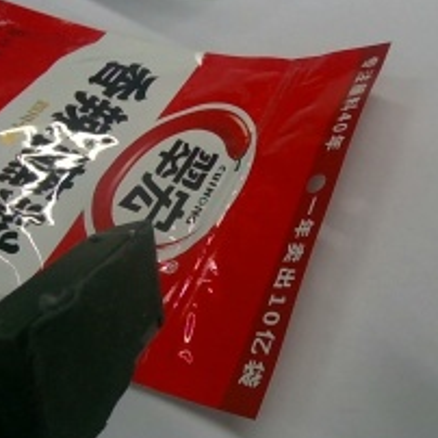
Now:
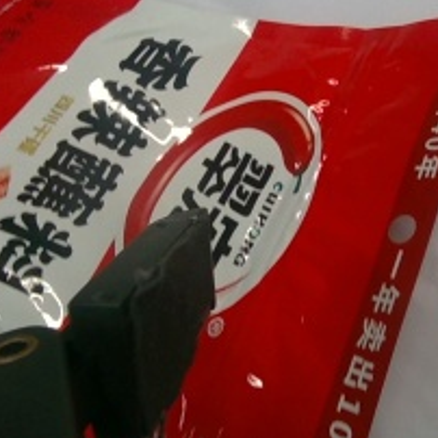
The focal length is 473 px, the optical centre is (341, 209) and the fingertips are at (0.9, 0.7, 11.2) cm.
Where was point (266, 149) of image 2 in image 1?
[212, 143]
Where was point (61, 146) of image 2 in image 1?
[36, 139]
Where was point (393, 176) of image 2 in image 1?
[309, 156]
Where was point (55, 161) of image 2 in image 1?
[30, 150]
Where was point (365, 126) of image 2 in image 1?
[289, 123]
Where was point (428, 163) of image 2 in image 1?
[334, 140]
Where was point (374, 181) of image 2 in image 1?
[295, 157]
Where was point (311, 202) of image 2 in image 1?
[246, 179]
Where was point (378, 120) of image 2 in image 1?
[299, 118]
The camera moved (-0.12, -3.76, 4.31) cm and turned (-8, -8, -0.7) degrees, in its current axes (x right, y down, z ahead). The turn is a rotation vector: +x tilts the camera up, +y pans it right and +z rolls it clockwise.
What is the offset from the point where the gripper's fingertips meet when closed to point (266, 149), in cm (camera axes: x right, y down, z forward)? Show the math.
Match in image 1: (212, 143)
Lens distortion: small
Without the rotation = (212, 143) rotated by (8, 8, 0.7) degrees = (279, 75)
Disparity in y = 75 - 149 = -74 px
Pixels from centre = 75 - 209 = -134 px
Depth = (focal length * move down - pixels from centre * move ahead) / disparity = (473 * (-3.76) - (-134) * 4.31) / (-74) = (-1778.48 - (-577.54)) / (-74) = -1200.94 / (-74) = 16.2 cm
Right of the camera = (x - centre x) * depth / focal length = (266 - 341) * 16.2 / 473 = -2.6 cm
Down from the camera = (y - centre y) * depth / focal length = (149 - 209) * 16.2 / 473 = -2.1 cm
Offset = (right, down, depth) - fingertips = (-2.6, -2.1, 16.2) - (0.9, 0.7, 11.2) = (-3.5, -2.8, 5.0) cm
Is that point where the fingertips would close? no
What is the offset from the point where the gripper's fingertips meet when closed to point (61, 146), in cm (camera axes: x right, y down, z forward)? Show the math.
Match in image 1: (36, 139)
Lens distortion: small
Without the rotation = (36, 139) rotated by (8, 8, 0.7) degrees = (116, 74)
Disparity in y = 74 - 146 = -72 px
Pixels from centre = 74 - 209 = -135 px
Depth = (focal length * move down - pixels from centre * move ahead) / disparity = (473 * (-3.76) - (-135) * 4.31) / (-72) = (-1778.48 - (-581.85)) / (-72) = -1196.63 / (-72) = 16.6 cm
Right of the camera = (x - centre x) * depth / focal length = (61 - 341) * 16.6 / 473 = -9.8 cm
Down from the camera = (y - centre y) * depth / focal length = (146 - 209) * 16.6 / 473 = -2.2 cm
Offset = (right, down, depth) - fingertips = (-9.8, -2.2, 16.6) - (0.9, 0.7, 11.2) = (-10.7, -2.9, 5.4) cm
Is that point where the fingertips would close? no
